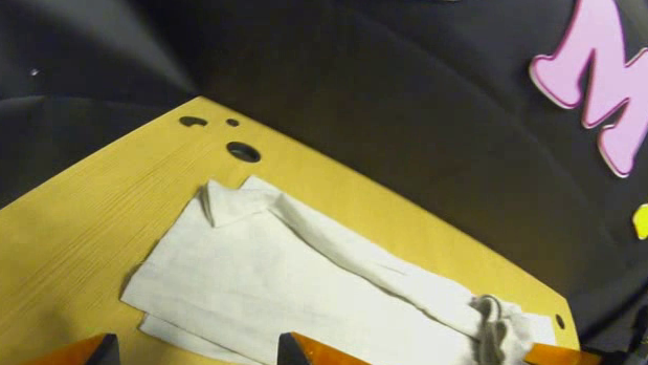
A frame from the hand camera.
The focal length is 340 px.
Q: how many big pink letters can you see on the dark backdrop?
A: there's one pink letter.
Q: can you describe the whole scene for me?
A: a white piece of fabric is spread on a light wooden surface, with its far edge folded over and a bunched-up bit at the right. orange and black gripper parts poke in along the bottom. behind it all is a black backdrop with a pink letter and a small yellow shape at the right.
Q: Compared with the spot at <267, 278>, is point <186, 42> closer to the camera? Reply YES or NO.
A: NO
Q: How far into the scene is point <28, 37>, counting from the camera? No need to be exact.
A: Roughly 34 centimeters
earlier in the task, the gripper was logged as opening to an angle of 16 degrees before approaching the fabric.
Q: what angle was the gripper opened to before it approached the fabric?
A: it was opened to 16 degrees.
Q: Find which of point <158, 187> and point <66, 36> lies farther from the camera.
A: Point <66, 36>
Q: distance between the spot at <267, 278> and point <294, 281>? No need to be exact.
A: Roughly 3 centimeters
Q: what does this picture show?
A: a partly folded white cloth lying on a yellowish wooden surface, with a dark backdrop behind it and orange gripper parts in view.
